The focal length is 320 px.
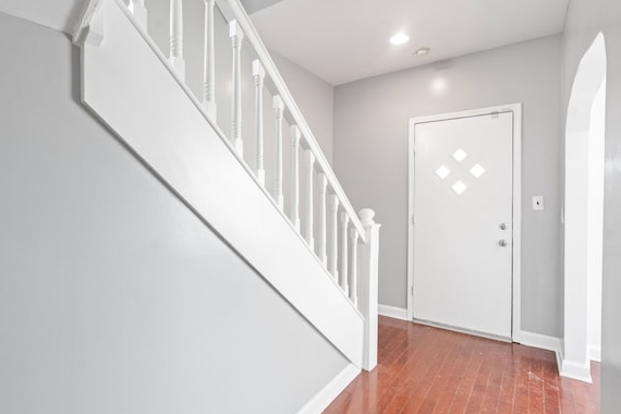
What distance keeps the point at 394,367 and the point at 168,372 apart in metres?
1.74

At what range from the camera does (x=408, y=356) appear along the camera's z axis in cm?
250

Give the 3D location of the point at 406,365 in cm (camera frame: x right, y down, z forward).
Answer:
(72, 118, 235)

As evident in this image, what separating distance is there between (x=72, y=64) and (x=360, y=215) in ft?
5.67

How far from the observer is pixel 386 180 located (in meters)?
3.46

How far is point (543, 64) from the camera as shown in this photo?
2.62 meters

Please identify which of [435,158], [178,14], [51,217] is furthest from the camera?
[435,158]

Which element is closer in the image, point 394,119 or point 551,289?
point 551,289

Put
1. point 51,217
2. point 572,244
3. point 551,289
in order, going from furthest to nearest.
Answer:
point 551,289 > point 572,244 > point 51,217

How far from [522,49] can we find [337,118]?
1.89 meters

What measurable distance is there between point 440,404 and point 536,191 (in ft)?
6.24

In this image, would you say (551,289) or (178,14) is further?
(551,289)

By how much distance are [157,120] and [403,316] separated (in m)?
3.05

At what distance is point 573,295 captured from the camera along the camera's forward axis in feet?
6.98

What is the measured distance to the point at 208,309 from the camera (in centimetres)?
124

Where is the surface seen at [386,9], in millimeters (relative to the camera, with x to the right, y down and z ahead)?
(549, -1419, 2311)

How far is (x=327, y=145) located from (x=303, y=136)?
81.0 inches

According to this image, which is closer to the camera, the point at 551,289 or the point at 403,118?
the point at 551,289

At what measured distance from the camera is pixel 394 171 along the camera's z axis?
3402 millimetres

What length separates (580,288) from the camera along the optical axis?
2108mm

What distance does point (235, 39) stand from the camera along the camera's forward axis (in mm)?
1408

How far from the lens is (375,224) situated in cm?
227

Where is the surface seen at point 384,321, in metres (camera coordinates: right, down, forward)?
(0.76, 1.19, 3.29)
